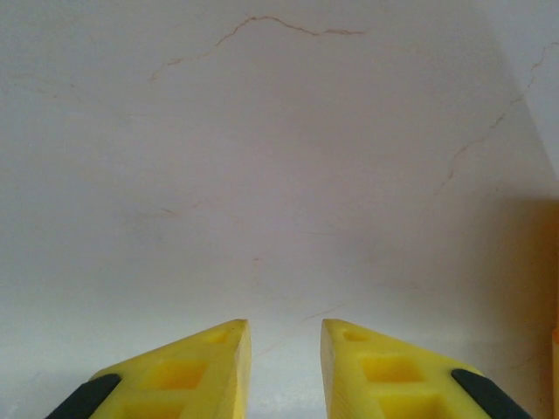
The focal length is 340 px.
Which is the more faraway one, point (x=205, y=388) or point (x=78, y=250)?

point (x=78, y=250)

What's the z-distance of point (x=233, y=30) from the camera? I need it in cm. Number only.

18.0

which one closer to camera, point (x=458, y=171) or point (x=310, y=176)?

point (x=310, y=176)

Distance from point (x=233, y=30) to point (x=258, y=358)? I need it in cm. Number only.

17.5

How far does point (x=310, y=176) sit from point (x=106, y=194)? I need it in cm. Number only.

10.5

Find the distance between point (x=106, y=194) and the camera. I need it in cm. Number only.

16.0

